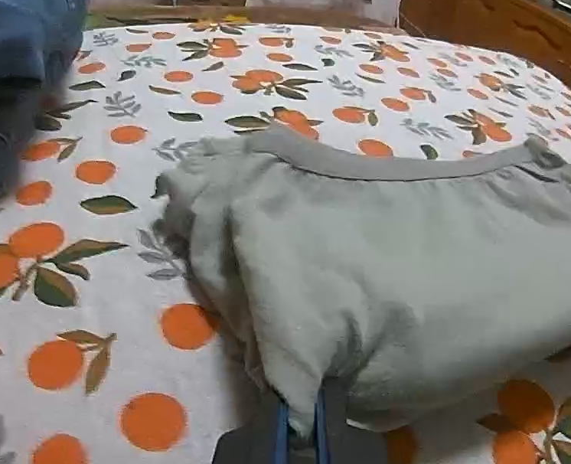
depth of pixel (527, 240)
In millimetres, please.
181 millimetres
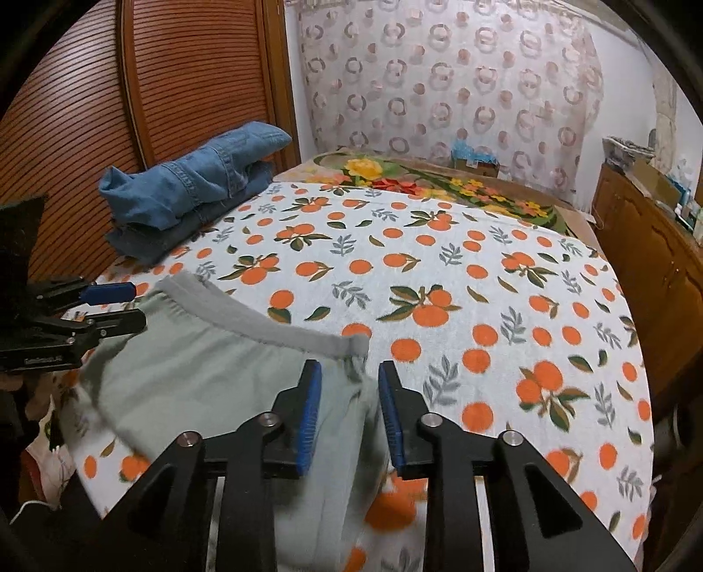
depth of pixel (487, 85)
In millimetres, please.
1191 millimetres
